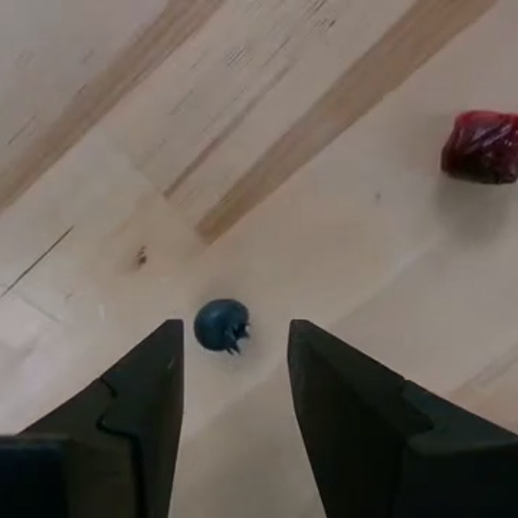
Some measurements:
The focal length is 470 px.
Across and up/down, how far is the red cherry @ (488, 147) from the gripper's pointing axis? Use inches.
right by 2.3 and up by 1.7
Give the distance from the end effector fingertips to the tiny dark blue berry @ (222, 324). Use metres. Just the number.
0.017
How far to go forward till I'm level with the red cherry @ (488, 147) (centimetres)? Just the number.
1.7
